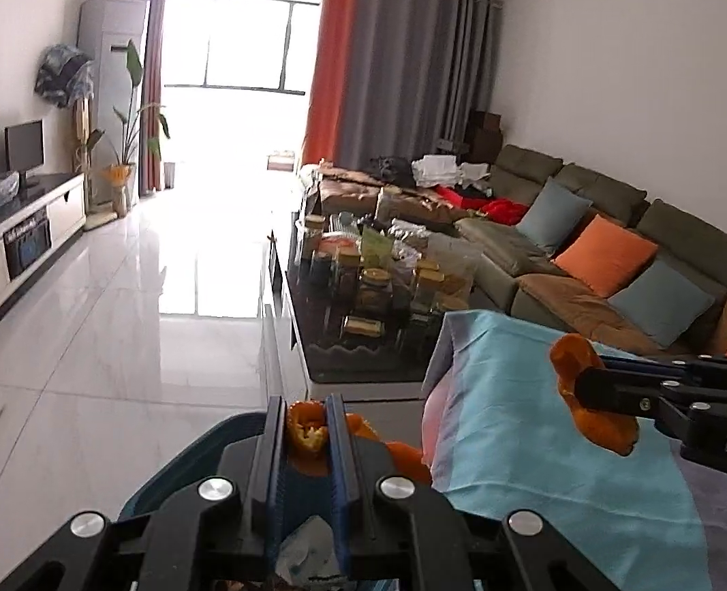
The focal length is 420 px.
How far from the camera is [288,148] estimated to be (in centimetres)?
407.7

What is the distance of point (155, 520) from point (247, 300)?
199.8cm

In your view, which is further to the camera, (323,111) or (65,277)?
(323,111)

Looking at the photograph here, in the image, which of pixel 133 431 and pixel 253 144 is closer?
pixel 133 431

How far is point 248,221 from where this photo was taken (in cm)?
304.3

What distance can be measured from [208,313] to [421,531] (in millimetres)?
1893

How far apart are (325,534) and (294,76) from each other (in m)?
4.13

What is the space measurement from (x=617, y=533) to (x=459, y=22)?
4179 mm

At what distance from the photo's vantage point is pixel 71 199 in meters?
2.08

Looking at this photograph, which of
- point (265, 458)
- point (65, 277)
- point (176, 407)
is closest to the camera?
point (265, 458)

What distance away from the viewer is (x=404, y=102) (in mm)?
3543

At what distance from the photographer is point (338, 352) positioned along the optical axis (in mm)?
974

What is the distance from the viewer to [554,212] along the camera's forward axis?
88.01 inches

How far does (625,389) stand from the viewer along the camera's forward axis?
17.4 centimetres

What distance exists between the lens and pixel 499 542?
0.07 metres

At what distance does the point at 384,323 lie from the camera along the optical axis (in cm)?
112.9

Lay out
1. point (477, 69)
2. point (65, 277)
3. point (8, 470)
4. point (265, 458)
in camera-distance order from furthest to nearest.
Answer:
point (477, 69) > point (65, 277) > point (8, 470) > point (265, 458)

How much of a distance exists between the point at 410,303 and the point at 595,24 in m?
2.79

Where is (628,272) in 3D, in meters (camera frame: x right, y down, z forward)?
(1.278, -0.113, 1.716)

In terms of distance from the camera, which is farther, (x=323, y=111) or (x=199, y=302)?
(x=323, y=111)

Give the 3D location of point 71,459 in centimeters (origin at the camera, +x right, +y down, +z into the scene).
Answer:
(-81.7, 47.3, 91.5)

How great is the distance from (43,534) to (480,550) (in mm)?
1124

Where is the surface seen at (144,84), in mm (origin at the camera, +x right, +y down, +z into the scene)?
(-1725, -1748, 2768)
